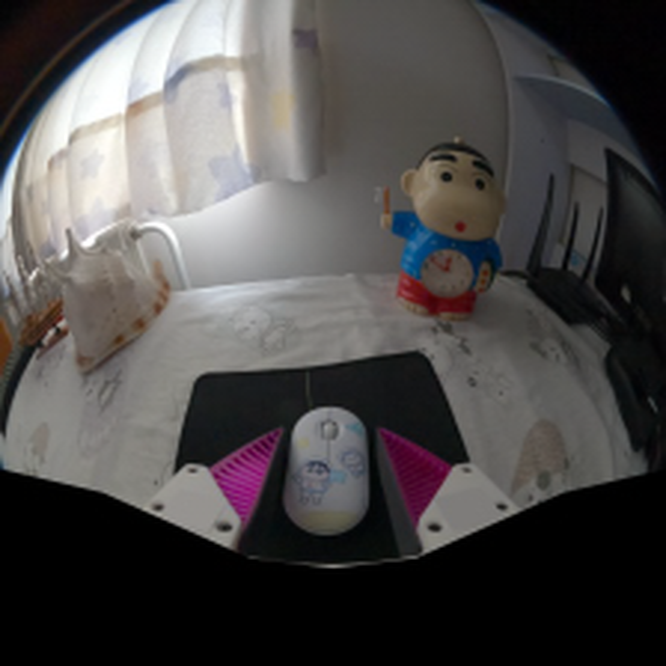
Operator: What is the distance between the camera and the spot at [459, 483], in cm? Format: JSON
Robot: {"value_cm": 8.5}
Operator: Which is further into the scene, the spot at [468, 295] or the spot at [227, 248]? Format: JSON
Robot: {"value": "spot at [227, 248]"}
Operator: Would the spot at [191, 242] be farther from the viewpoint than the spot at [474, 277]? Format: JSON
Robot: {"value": true}
